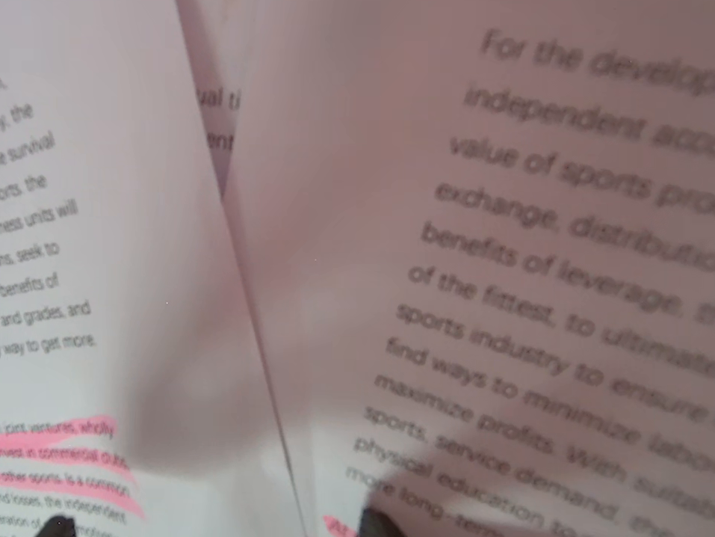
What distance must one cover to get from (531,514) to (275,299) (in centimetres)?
5.4

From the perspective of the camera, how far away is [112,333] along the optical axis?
0.312 ft

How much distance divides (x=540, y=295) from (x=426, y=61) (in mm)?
36

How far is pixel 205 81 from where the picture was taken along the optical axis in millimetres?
79

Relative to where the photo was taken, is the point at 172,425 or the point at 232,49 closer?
the point at 232,49

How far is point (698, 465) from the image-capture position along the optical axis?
3.55 inches

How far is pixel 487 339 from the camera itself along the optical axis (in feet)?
0.288

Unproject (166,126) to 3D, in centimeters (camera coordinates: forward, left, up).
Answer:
(8.2, 3.3, 2.3)

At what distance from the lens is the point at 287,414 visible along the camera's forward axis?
0.316 feet

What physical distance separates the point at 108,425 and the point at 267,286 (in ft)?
0.166

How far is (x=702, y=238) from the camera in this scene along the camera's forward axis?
0.081 meters

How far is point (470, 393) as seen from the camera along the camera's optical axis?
0.091 m

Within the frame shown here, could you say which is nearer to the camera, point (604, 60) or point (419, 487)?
point (604, 60)

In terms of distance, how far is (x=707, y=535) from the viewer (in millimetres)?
93

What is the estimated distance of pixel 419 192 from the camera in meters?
0.082

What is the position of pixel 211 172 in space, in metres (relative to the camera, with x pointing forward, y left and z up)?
(0.084, 0.025, 0.016)

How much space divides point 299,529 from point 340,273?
5.2 cm

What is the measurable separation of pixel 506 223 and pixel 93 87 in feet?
0.234

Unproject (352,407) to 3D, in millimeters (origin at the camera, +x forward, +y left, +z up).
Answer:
(94, 2, -23)

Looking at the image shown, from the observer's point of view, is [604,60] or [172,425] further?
[172,425]

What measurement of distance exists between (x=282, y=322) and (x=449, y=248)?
1.19 inches
